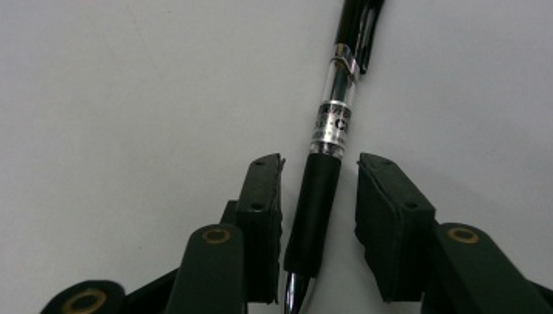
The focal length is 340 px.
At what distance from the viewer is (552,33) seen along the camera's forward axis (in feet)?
0.40

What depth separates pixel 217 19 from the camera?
0.14m

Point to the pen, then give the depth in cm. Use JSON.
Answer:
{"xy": [334, 124], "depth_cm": 11.3}

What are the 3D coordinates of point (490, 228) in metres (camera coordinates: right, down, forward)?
(0.069, 0.023, 0.105)

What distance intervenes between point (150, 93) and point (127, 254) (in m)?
0.06

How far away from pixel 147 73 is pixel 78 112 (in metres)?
0.03

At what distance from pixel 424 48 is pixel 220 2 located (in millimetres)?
88

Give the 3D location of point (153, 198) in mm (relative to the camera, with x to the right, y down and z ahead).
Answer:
(-45, 15, 124)

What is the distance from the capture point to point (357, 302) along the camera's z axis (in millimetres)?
104

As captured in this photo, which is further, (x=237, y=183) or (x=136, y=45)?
(x=136, y=45)

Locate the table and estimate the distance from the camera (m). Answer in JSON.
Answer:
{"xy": [104, 90], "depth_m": 0.142}

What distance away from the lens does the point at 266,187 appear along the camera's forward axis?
7.9 centimetres

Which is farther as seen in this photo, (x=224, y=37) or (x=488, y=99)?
(x=224, y=37)

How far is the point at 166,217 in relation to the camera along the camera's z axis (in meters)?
0.12

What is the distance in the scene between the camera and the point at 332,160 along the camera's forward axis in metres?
0.11

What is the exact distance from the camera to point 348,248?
0.360ft

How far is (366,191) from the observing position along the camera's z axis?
0.08m

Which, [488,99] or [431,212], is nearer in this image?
[431,212]

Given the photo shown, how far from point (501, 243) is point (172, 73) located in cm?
13.5
